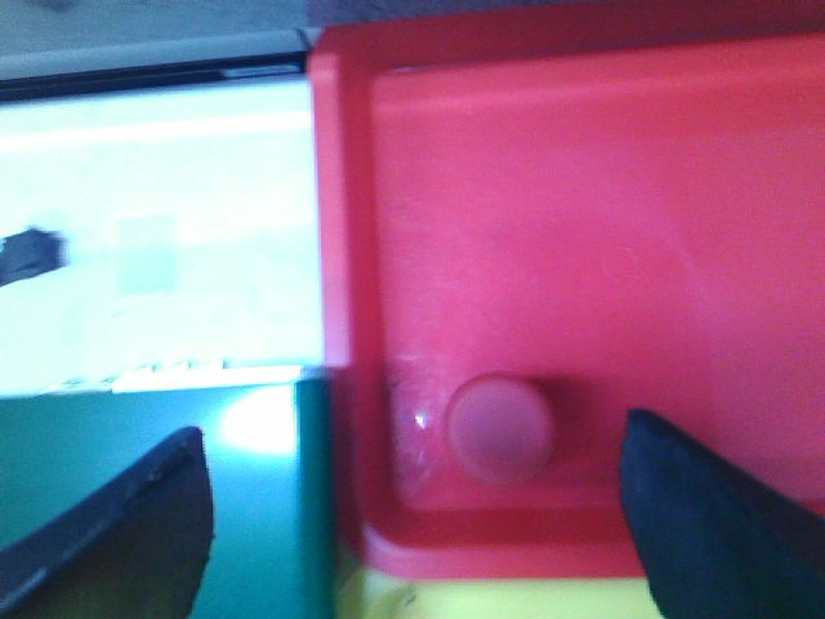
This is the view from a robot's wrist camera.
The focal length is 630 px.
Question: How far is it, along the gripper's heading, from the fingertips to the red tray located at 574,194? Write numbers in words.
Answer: Twenty centimetres.

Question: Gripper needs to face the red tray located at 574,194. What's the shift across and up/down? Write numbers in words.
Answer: Right seven centimetres and up one centimetre.

